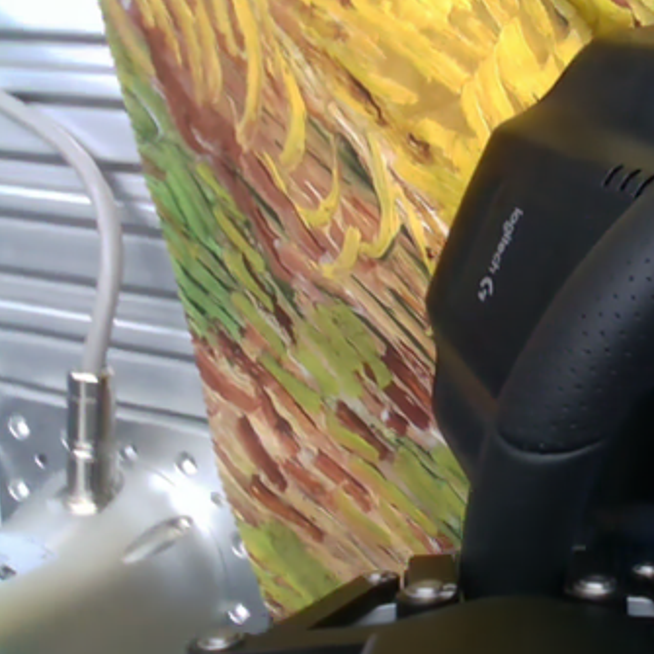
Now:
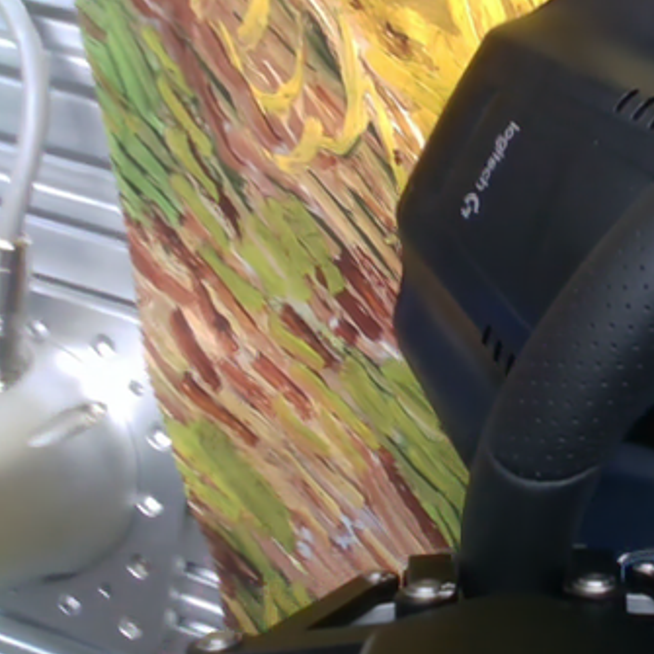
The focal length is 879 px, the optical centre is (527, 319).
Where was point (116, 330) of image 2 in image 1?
[196, 447]
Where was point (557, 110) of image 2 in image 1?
[551, 189]
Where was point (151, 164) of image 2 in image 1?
[212, 285]
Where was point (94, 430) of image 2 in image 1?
[182, 543]
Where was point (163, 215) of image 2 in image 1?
[225, 330]
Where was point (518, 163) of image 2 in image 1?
[523, 243]
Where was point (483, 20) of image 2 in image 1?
[495, 120]
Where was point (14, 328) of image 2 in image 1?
[104, 454]
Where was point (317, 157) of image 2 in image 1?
[357, 262]
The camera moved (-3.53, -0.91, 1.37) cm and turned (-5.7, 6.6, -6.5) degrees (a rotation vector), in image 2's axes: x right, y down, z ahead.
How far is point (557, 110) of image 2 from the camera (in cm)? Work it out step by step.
In image 1: (551, 189)
Lens distortion: small
Without the rotation = (551, 189) rotated by (5.7, -6.6, 6.5) degrees = (469, 95)
Disparity in x = 469 - 557 = -88 px
Pixels from centre = 469 - 527 = -58 px
Depth = (focal length * move right - pixels from centre * move ahead) / disparity = (879 * (-3.53) - (-58) * 1.37) / (-88) = (-3102.87 - (-79.46)) / (-88) = -3023.41 / (-88) = 34.4 cm
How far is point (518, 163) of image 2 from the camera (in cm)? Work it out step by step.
In image 1: (523, 243)
Lens distortion: small
Without the rotation = (523, 243) rotated by (5.7, -6.6, 6.5) degrees = (434, 147)
Disparity in x = 434 - 518 = -84 px
Pixels from centre = 434 - 527 = -93 px
Depth = (focal length * move right - pixels from centre * move ahead) / disparity = (879 * (-3.53) - (-93) * 1.37) / (-84) = (-3102.87 - (-127.41)) / (-84) = -2975.46 / (-84) = 35.4 cm
